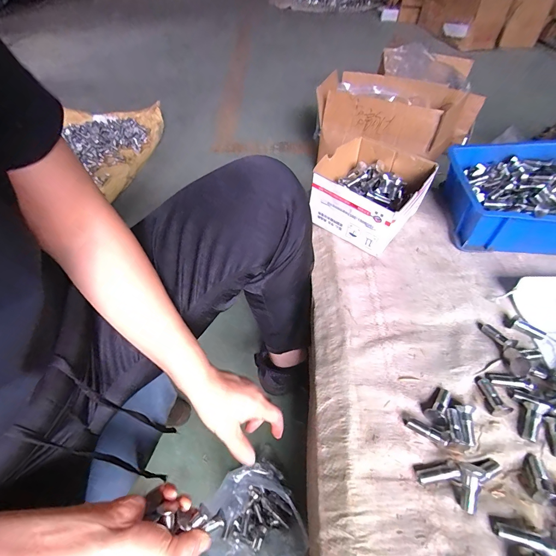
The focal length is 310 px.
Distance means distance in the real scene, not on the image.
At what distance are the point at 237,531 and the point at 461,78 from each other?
1.353 m

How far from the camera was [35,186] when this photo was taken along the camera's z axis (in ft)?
0.750

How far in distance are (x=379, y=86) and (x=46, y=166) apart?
1089mm

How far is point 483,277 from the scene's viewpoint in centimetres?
42.6

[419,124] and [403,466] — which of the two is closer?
[403,466]

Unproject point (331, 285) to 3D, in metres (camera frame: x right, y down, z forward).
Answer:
(0.072, 0.010, 0.412)

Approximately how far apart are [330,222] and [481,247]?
0.227 m

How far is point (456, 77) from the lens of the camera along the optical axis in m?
1.029

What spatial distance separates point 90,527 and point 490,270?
21.02 inches

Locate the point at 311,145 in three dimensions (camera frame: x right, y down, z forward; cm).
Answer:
(17.6, -70.4, 163.6)

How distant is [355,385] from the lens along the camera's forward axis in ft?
1.057

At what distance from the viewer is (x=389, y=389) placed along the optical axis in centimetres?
32.2

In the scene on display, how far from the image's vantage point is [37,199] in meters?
0.237

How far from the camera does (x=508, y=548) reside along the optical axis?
9.65 inches

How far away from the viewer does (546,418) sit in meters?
0.300

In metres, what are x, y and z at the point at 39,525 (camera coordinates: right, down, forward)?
(-0.187, 0.193, 0.240)

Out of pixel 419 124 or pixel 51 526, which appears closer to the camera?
pixel 51 526

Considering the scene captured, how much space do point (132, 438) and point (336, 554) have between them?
0.296m

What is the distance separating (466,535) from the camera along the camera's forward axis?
249 mm

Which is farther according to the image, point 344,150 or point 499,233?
point 344,150

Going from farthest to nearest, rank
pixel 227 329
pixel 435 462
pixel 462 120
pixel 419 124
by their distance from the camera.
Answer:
pixel 462 120 > pixel 419 124 > pixel 227 329 > pixel 435 462

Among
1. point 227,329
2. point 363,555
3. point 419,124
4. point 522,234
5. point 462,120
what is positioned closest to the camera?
point 363,555

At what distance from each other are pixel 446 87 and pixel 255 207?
1043 millimetres
